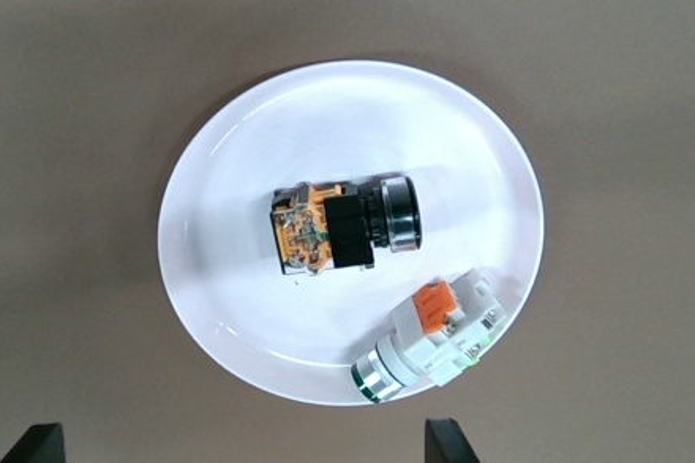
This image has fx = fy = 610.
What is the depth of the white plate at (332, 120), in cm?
29.3
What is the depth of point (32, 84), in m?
0.281
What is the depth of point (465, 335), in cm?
29.1
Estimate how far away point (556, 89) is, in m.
0.281
